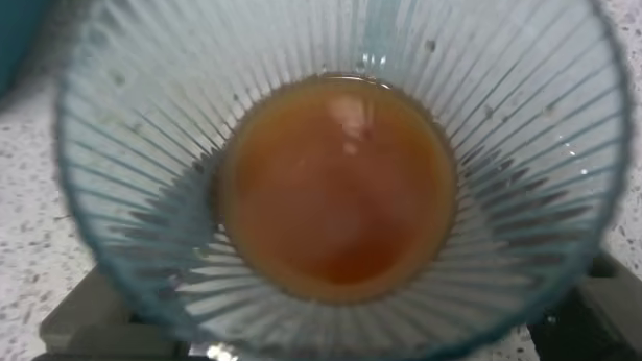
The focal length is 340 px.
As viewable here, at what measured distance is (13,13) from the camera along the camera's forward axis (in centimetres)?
15.4

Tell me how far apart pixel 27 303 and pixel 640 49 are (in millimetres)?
320

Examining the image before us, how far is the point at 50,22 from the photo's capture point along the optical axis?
185mm

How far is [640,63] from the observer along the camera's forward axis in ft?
0.568

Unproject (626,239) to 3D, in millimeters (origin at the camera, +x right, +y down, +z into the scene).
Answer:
(134, 26, 146)

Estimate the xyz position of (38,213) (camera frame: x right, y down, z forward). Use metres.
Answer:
(-0.133, 0.015, 0.158)

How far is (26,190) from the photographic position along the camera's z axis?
16.2cm

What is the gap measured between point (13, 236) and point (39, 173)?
0.031 m

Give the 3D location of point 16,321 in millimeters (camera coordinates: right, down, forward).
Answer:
(-130, 60, 143)

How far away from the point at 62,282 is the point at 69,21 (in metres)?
0.144

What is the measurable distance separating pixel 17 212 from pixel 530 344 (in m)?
0.234

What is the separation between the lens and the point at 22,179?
16.3 centimetres

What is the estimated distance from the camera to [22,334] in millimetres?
142

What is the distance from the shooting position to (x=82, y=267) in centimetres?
14.9

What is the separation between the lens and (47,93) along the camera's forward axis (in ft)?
0.586

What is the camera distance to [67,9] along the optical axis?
19.2 centimetres
